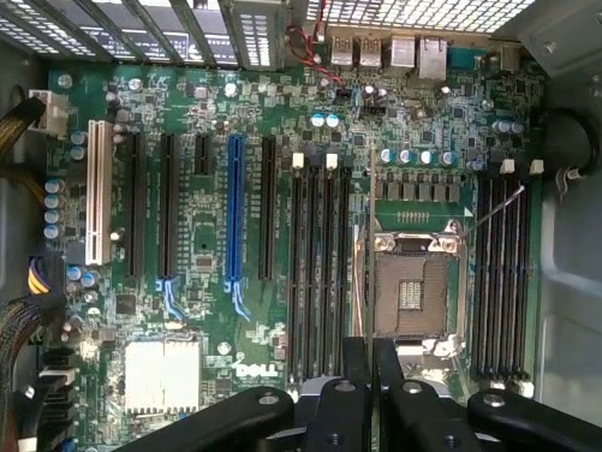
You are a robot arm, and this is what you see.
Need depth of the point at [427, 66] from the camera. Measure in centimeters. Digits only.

27.5

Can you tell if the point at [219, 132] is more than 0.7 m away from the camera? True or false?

false

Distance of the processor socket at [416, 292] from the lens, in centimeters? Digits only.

31.2

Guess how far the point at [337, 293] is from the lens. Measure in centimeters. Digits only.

31.0

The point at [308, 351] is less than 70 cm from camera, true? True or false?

true

